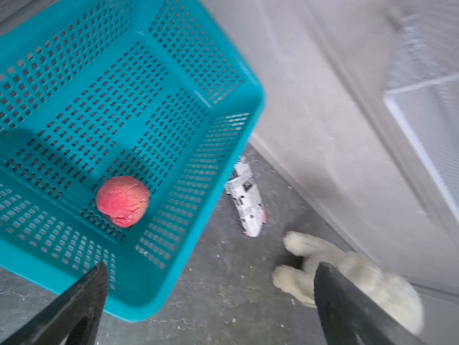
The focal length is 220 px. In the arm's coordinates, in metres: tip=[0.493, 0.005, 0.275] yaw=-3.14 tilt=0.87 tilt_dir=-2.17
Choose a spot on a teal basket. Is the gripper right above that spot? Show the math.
Teal basket: at (119, 87)
Spot straight below the gripper: (109, 229)
Gap right in the picture ≈ -0.005 m (measured in the arm's xy plane; from this camera angle, the point appears right of the landing spot)
Gap up in the picture ≈ 0.198 m
Picture right, in the arm's axes = (cos(yaw), sin(yaw)) = (cos(-3.14), sin(-3.14)) = (-1.000, -0.002)
Picture up, in the arm's axes = (-sin(yaw), cos(yaw)) = (0.002, -1.000)
Move = gap right · picture right + gap up · picture up = -0.005 · (-1.000, -0.002) + 0.198 · (0.002, -1.000) = (0.005, -0.198) m
New position = tip + move = (0.493, 0.005) + (0.005, -0.198) = (0.498, -0.193) m
Length of the move = √(0.005² + (-0.198)²) = 0.198 m
Lined up (within 0.02 m)? 0.198 ≥ 0.02, so no
